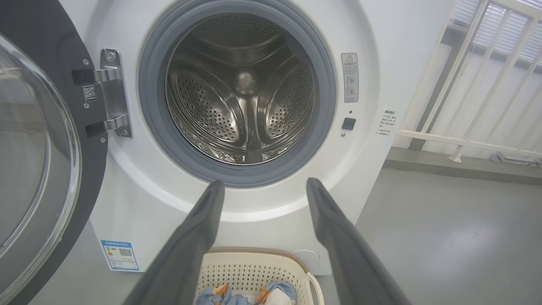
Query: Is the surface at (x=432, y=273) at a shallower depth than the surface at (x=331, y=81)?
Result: No.
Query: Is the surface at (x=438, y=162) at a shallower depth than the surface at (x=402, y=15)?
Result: No.
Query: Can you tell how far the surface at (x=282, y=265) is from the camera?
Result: That's 50.5 centimeters.
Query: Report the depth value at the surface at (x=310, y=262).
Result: 55.3 centimeters from the camera.
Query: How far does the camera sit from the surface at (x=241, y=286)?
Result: Depth: 52.3 centimeters.
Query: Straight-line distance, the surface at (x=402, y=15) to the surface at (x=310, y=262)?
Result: Roughly 55.7 centimeters in a straight line.
